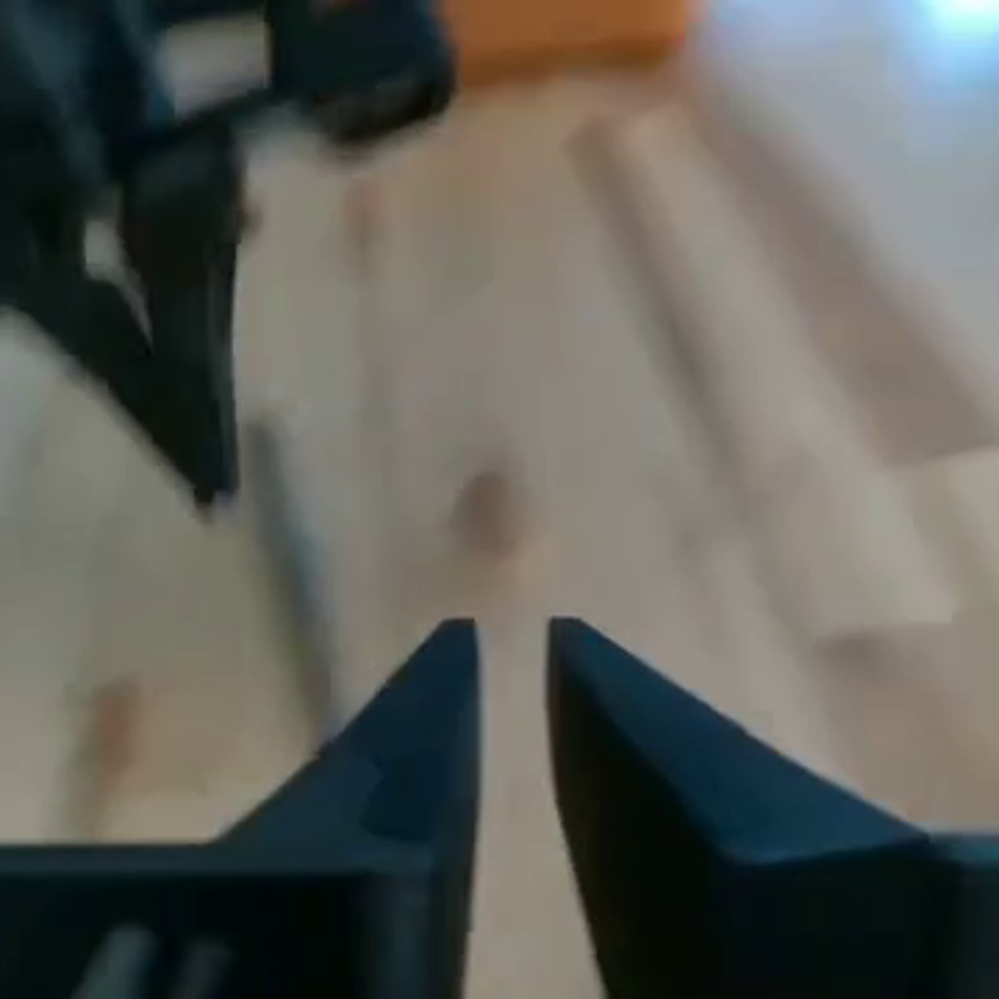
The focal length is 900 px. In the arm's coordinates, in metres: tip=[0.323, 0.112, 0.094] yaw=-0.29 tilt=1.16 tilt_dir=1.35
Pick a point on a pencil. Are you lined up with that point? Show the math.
Pencil: at (295, 586)
Where the gripper would land if lowered vertically: (570, 953)
Offset right in the image ≈ -0.066 m
Offset up in the image ≈ 0.099 m
Image right, in the arm's axes = (cos(yaw), sin(yaw)) = (cos(-0.29), sin(-0.29)) = (0.958, -0.286)
Image up, in the arm's axes = (-sin(yaw), cos(yaw)) = (0.286, 0.958)
Move = offset right × image right + offset up × image up = -0.066 × (0.958, -0.286) + 0.099 × (0.286, 0.958) = (-0.035, 0.114) m
Goal = tip + move = (0.323, 0.112) + (-0.035, 0.114) = (0.288, 0.226) m
Length of the move = √((-0.035)² + 0.114²) = 0.119 m
Lined up (within 0.02 m)? 0.119 ≥ 0.02, so no
